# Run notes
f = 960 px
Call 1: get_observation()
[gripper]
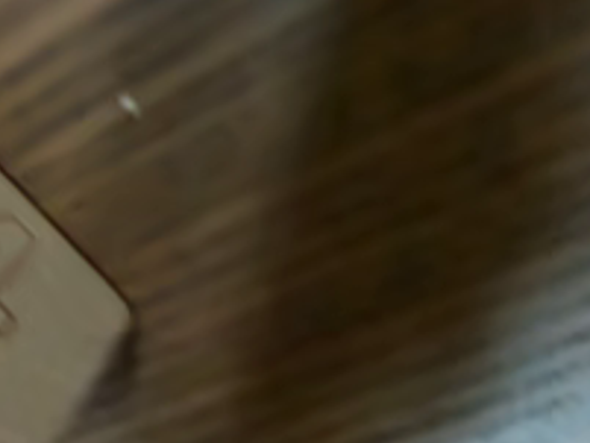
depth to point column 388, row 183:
9 centimetres.
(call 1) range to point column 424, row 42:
8 centimetres.
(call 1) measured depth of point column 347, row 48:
8 centimetres.
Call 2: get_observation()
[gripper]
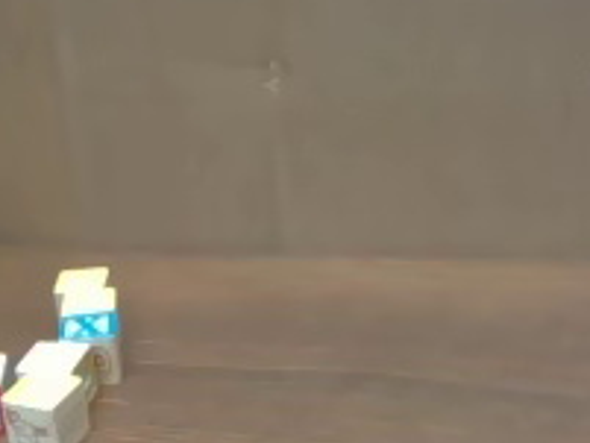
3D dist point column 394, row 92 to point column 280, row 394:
21 centimetres.
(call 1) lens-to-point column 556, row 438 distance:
9 centimetres.
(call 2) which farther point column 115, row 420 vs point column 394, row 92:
Point column 394, row 92.
